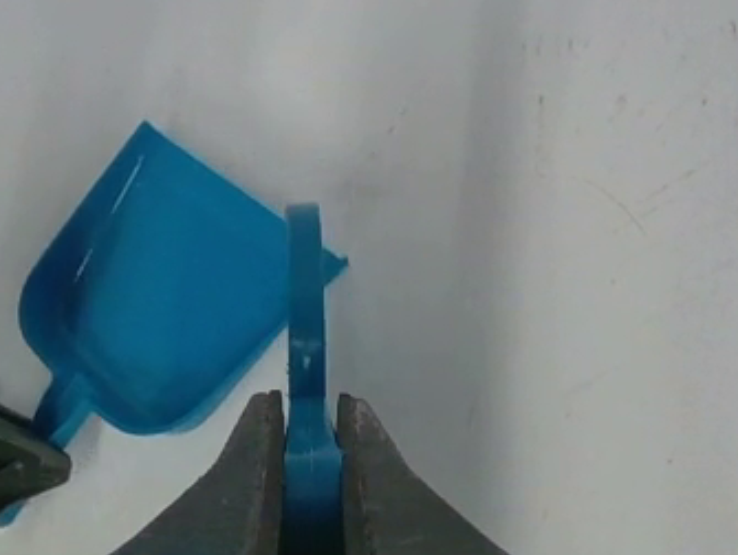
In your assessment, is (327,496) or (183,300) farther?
(183,300)

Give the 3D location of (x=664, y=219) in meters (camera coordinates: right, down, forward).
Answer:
(0.126, -0.025, 0.378)

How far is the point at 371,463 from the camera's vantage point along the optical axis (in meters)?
0.11

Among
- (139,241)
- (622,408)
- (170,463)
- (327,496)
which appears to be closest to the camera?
(327,496)

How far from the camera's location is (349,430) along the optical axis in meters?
0.12

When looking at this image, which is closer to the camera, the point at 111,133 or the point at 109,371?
the point at 109,371

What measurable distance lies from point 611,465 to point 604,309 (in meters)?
0.07

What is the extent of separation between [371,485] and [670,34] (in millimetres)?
360

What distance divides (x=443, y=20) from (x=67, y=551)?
1.038 ft

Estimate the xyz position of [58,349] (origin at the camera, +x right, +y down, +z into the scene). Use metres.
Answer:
(-0.154, 0.035, 0.417)

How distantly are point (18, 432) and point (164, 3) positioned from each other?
258 millimetres

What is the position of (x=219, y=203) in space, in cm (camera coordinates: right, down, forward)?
(-7.5, -3.6, 42.7)

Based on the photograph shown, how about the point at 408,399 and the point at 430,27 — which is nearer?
the point at 408,399

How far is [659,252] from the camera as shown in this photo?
37.5 centimetres

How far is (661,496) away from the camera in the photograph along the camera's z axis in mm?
345

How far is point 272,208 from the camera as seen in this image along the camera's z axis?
0.42m

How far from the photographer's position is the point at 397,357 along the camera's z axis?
1.271ft

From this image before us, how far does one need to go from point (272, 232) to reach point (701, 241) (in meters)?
0.19

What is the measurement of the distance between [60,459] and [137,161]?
0.16 m

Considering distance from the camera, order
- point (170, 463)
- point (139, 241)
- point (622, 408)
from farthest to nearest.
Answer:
point (139, 241) → point (170, 463) → point (622, 408)

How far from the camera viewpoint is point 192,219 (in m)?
0.43

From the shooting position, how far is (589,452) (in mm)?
356

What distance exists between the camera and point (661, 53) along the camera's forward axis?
0.40 meters
